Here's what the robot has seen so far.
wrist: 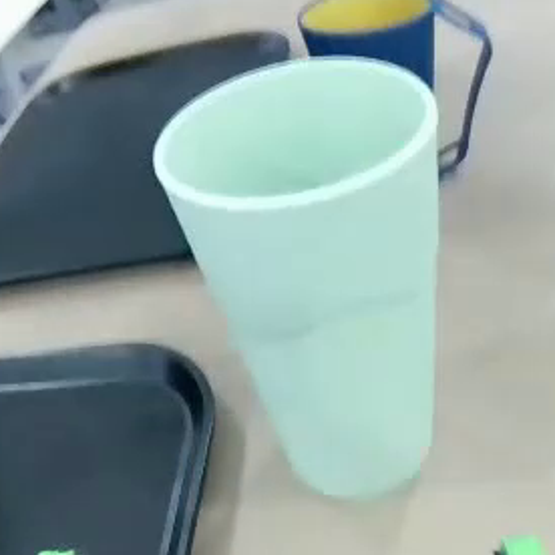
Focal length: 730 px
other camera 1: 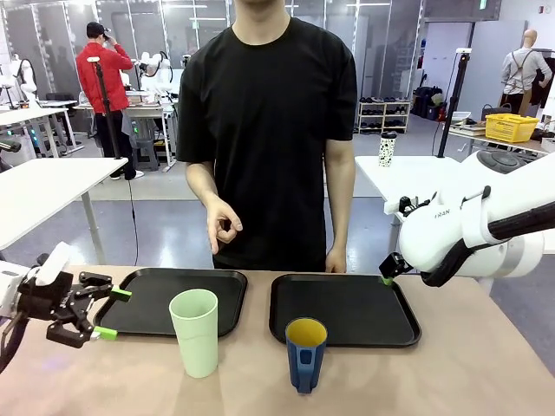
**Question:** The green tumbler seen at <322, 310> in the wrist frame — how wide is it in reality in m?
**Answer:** 0.075

